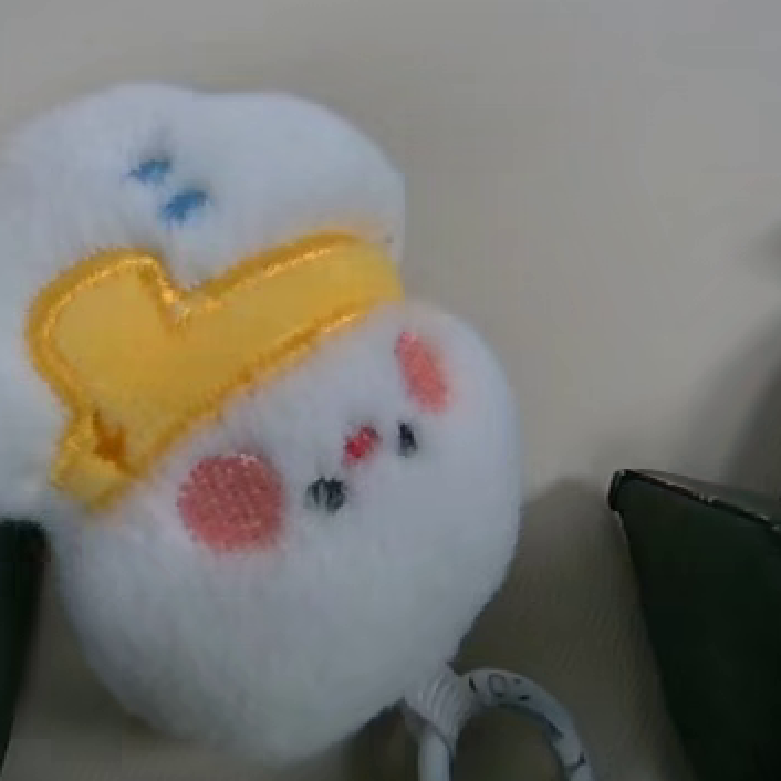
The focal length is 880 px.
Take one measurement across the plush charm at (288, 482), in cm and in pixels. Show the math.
True size ≈ 4.9 cm
Edges: (91, 662), (463, 324)
Apparent size = sqrt((463 - 91)^2 + (662 - 324)^2) = 503 px
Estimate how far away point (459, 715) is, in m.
0.09
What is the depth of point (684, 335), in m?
0.12
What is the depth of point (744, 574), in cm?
7.6
